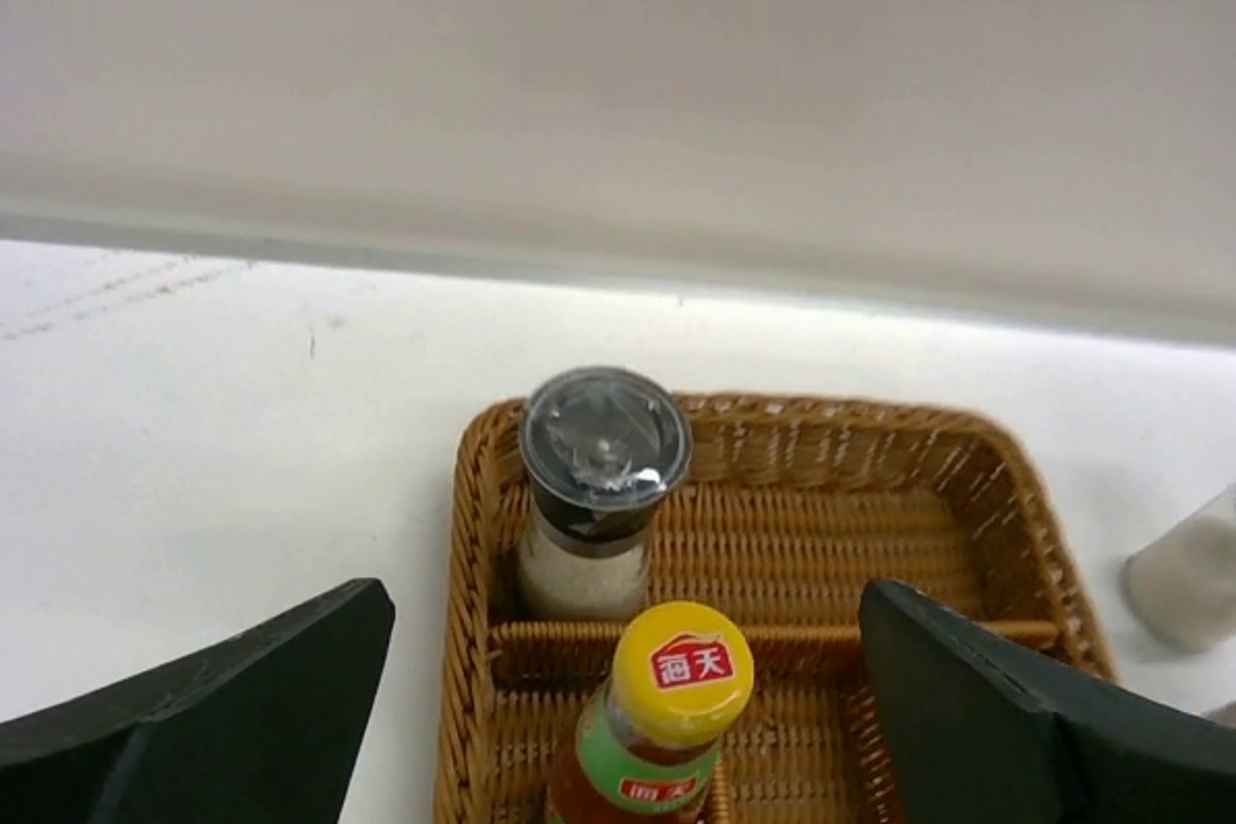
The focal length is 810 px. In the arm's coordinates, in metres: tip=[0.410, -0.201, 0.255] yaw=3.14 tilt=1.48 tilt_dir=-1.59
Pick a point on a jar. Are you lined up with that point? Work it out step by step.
Jar: pixel (632, 767)
Spot straight below the gripper: (559, 784)
Gap right in the image ≈ 0.015 m
Gap up in the image ≈ -0.007 m, ignoring height (the point only appears above the landing spot because of the viewpoint)
Image right, in the arm's axes = (cos(yaw), sin(yaw)) = (cos(3.14), sin(3.14)) = (-1.000, 0.002)
Image up, in the arm's axes = (-sin(yaw), cos(yaw)) = (-0.002, -1.000)
Move = gap right × image right + gap up × image up = 0.015 × (-1.000, 0.002) + (-0.007) × (-0.002, -1.000) = (-0.015, 0.007) m
Goal = tip + move = (0.410, -0.201) + (-0.015, 0.007) = (0.395, -0.194) m
Distance to move = √((-0.015)² + 0.007²) = 0.017 m
Lined up (within 0.02 m)? 0.017 < 0.02, so yes
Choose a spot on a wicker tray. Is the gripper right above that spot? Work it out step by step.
Wicker tray: pixel (812, 497)
Spot straight below the gripper: (559, 784)
Gap right in the image ≈ 0.139 m
Gap up in the image ≈ 0.188 m
Image right, in the arm's axes = (cos(yaw), sin(yaw)) = (cos(3.14), sin(3.14)) = (-1.000, 0.002)
Image up, in the arm's axes = (-sin(yaw), cos(yaw)) = (-0.002, -1.000)
Move = gap right × image right + gap up × image up = 0.139 × (-1.000, 0.002) + 0.188 × (-0.002, -1.000) = (-0.139, -0.188) m
Goal = tip + move = (0.410, -0.201) + (-0.139, -0.188) = (0.271, -0.389) m
Distance to move = √((-0.139)² + (-0.188)²) = 0.234 m
Lined up (within 0.02 m)? 0.234 ≥ 0.02, so no
